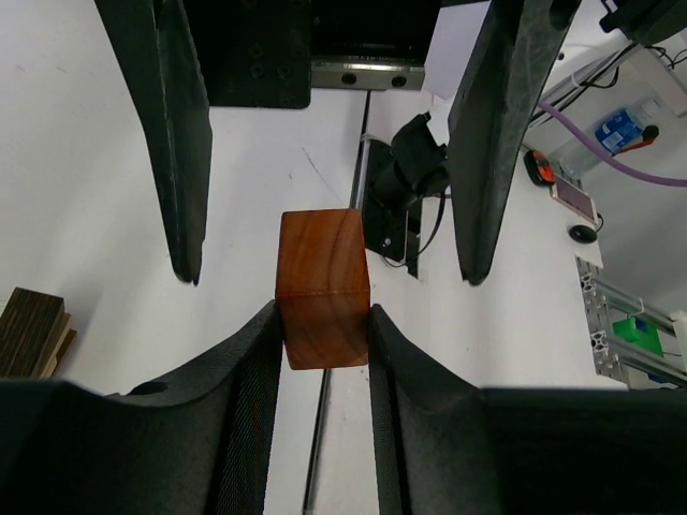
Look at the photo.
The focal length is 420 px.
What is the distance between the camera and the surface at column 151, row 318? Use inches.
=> 15.8 in
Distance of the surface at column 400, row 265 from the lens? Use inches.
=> 23.1 in
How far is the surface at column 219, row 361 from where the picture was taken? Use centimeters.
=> 9.1 cm
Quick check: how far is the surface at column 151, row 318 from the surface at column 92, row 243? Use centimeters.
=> 9.2 cm
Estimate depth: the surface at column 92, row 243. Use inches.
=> 15.8 in
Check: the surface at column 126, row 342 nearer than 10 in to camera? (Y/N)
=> N
